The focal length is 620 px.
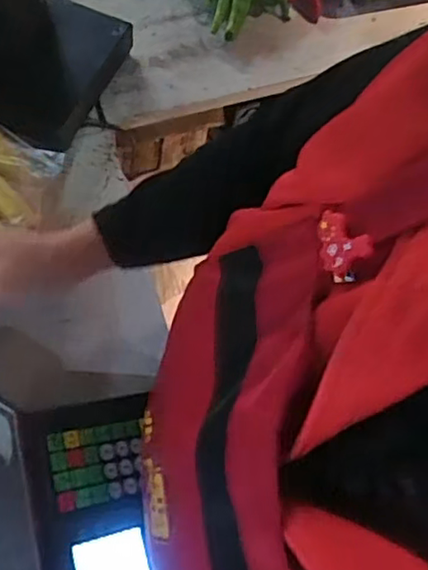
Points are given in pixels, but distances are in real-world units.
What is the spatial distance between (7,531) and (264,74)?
0.655 m

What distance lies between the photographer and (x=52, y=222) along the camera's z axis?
0.744 metres

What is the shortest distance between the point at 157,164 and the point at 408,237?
2.923 ft

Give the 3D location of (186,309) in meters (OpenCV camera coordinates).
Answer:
(-0.019, 0.015, 0.434)

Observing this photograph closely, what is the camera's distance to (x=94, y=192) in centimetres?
80.5

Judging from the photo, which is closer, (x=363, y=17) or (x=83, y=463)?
(x=83, y=463)

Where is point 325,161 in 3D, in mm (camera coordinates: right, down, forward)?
(56, -62, 312)

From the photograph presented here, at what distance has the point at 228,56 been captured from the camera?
0.888 meters

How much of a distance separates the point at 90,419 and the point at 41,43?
1.602 feet

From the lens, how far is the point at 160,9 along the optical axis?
91.6cm

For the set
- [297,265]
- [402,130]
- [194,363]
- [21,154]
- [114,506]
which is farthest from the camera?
[21,154]

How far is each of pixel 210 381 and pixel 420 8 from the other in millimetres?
791

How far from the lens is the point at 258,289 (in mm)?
344

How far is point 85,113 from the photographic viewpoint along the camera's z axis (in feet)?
2.758

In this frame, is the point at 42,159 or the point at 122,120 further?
the point at 122,120

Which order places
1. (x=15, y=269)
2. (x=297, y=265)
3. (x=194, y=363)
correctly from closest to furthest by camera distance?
(x=297, y=265) < (x=194, y=363) < (x=15, y=269)

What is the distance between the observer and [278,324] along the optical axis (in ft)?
1.071

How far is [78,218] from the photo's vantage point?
0.780 m

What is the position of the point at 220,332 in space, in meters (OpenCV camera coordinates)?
(0.003, 0.026, 0.371)

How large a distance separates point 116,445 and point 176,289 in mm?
174

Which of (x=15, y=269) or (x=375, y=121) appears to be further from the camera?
(x=15, y=269)

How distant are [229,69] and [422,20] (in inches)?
11.88

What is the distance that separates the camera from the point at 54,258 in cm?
49.4
